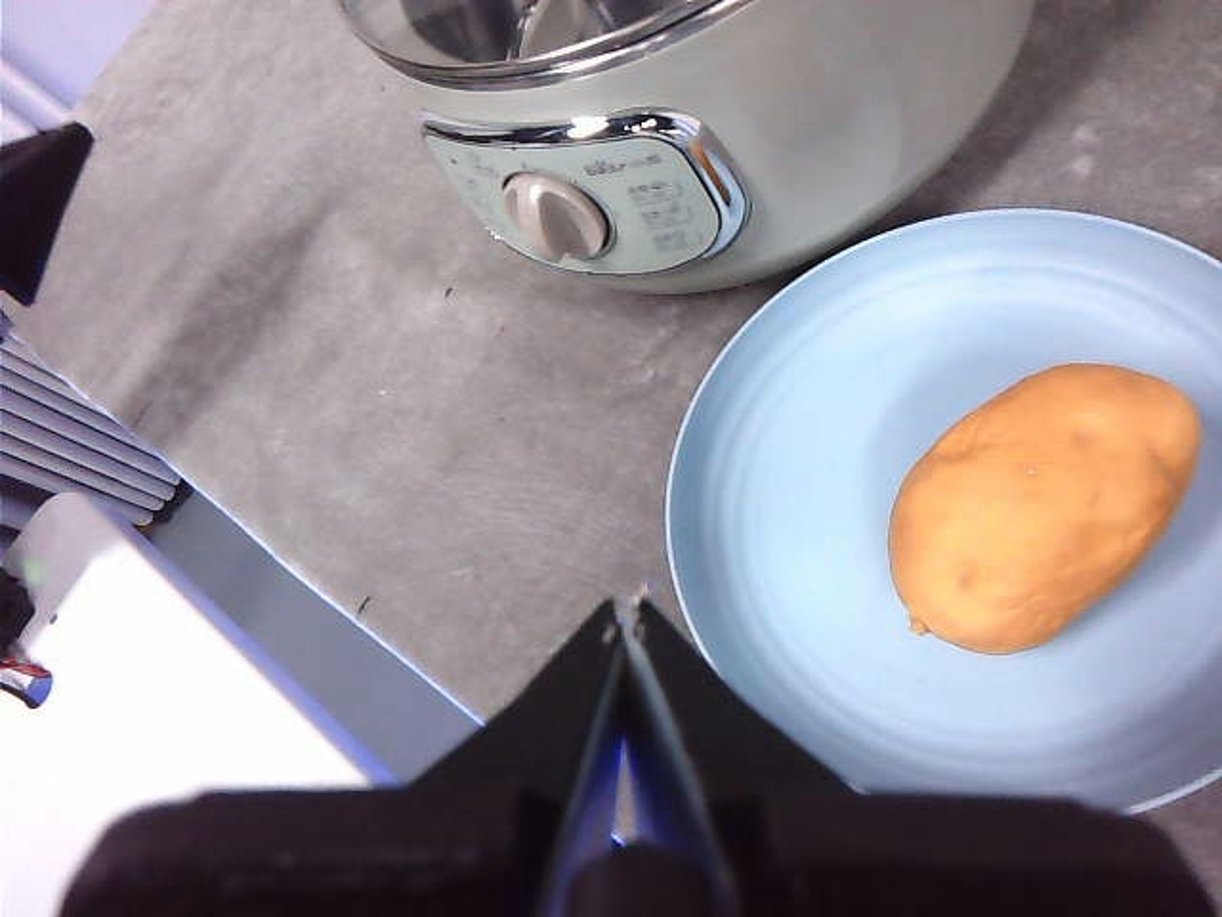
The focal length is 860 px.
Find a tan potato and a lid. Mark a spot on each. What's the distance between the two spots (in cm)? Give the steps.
Tan potato: pixel (1041, 497), depth ≈ 22.5 cm
Lid: pixel (516, 42), depth ≈ 37.3 cm
Offset in the image plane ≈ 24.5 cm
Depth offset = 37.3 - 22.5 = 14.8 cm
Straight-line distance = sqrt(offset in the image plane^2 + depth offset^2) = sqrt(24.5^2 + 14.8^2) = 28.6 cm
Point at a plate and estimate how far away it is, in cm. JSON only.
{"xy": [816, 409], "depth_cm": 32.0}
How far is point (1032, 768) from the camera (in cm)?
24.8
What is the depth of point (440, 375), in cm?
41.2
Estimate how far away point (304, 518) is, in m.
0.412
